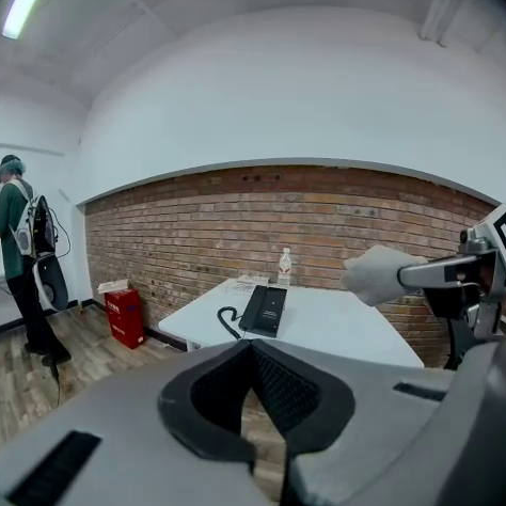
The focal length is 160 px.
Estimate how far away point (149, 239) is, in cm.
123.4
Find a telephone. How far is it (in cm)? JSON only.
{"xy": [265, 306], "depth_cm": 52.0}
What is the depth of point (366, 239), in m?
0.760
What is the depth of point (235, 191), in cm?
94.9
